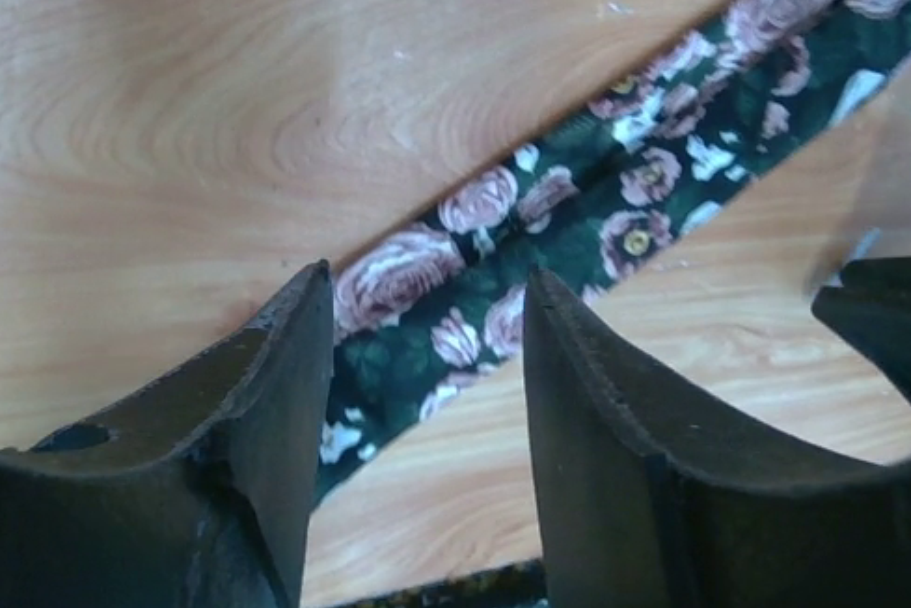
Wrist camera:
Distance of the rose-printed fabric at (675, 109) from the gripper fingertips?
0.111 m away.
